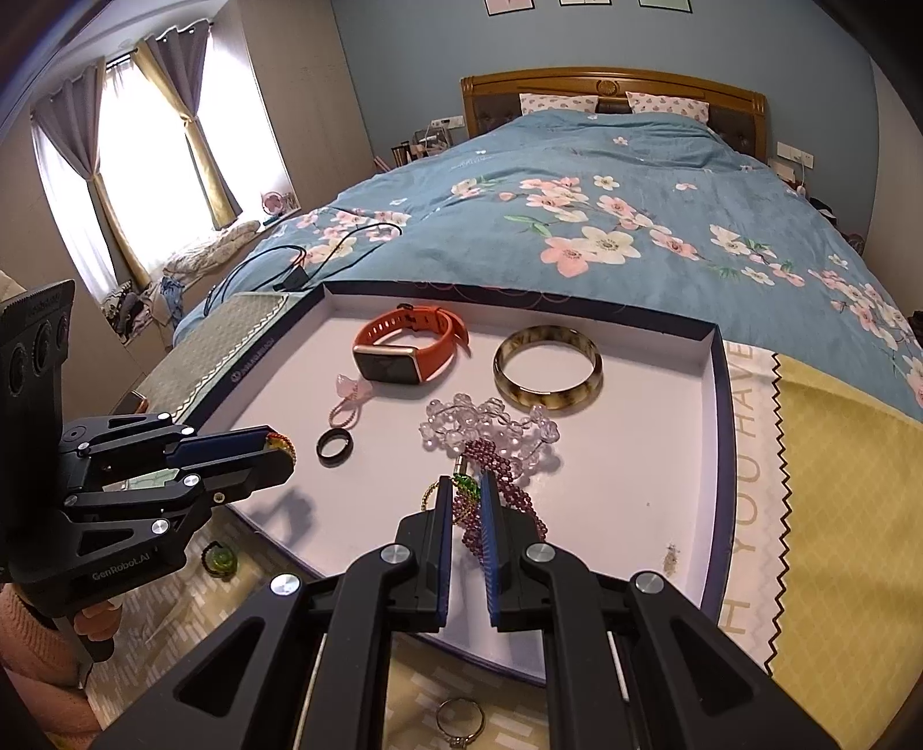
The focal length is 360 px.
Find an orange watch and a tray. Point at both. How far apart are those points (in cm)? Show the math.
Orange watch: pixel (408, 366), depth: about 19.7 cm
Tray: pixel (636, 490), depth: about 14.1 cm
Offset across the image: about 12.3 cm
Depth offset = 19.7 - 14.1 = 5.6 cm
Distance = sqrt(offset across the image^2 + depth offset^2) = sqrt(12.3^2 + 5.6^2) = 13.5 cm
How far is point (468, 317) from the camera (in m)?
0.233
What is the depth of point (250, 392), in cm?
23.2
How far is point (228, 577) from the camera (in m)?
0.142
